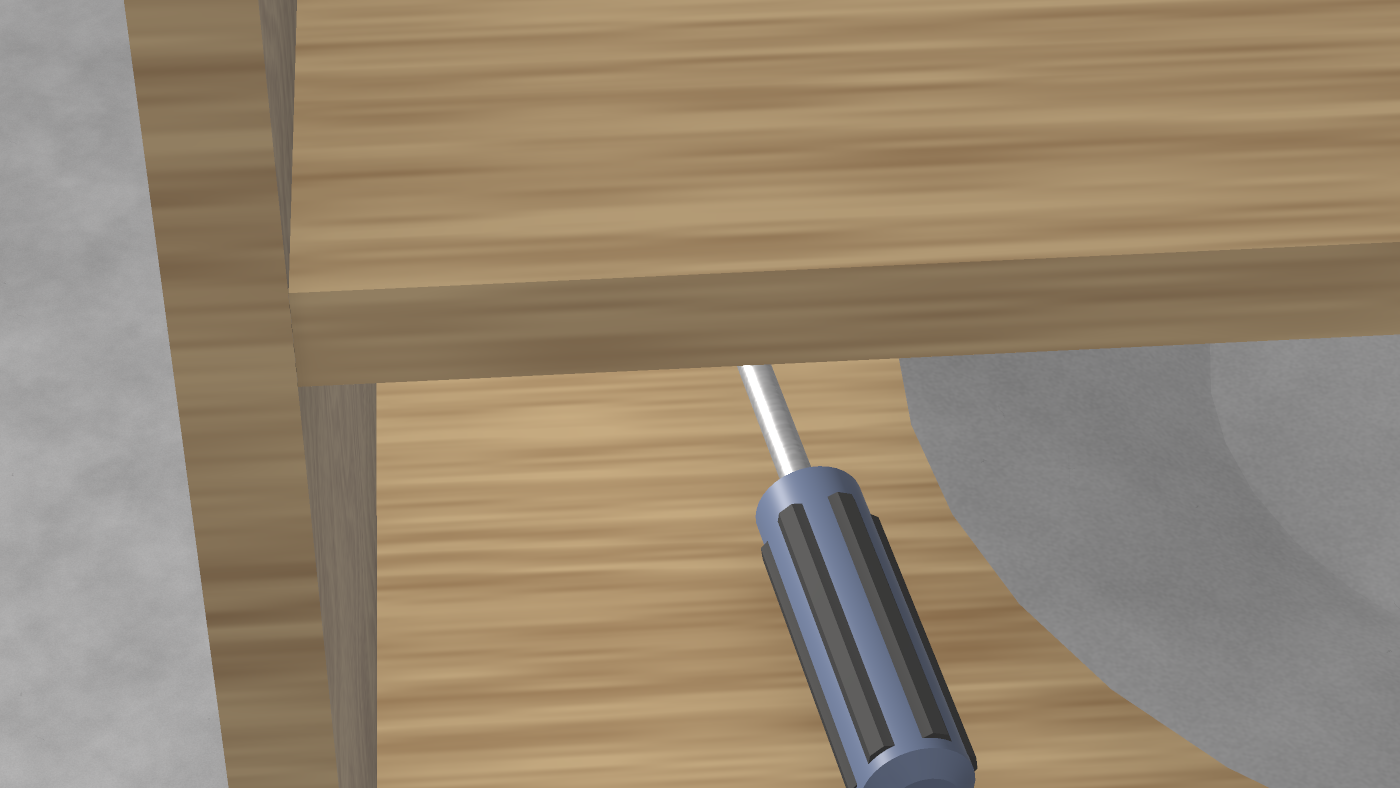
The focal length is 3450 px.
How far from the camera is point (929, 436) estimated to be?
0.53 meters

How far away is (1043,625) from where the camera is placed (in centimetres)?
50.0

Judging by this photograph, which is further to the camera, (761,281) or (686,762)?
(686,762)

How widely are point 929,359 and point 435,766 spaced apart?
0.348 feet

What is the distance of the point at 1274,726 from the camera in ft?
1.60

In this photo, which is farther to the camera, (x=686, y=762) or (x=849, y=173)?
(x=686, y=762)

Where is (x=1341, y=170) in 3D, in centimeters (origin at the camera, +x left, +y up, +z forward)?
(-6.8, 2.4, 36.7)

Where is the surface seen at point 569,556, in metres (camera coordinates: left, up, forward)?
(0.020, -0.025, 0.534)

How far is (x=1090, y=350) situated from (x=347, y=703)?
17.2cm

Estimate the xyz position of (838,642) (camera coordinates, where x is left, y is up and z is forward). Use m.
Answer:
(-0.020, -0.036, 0.496)

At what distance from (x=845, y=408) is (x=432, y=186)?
203 mm

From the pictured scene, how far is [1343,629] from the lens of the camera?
1.674ft

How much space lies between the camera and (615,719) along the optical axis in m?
0.51

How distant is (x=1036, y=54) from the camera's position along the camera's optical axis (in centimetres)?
38.3

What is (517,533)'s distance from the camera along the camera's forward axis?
1.764ft

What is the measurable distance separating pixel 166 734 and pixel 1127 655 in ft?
4.30

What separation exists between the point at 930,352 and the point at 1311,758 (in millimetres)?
145

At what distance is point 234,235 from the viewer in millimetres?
346

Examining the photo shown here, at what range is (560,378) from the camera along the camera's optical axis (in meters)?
0.57

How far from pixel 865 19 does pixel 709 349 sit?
5.0 centimetres
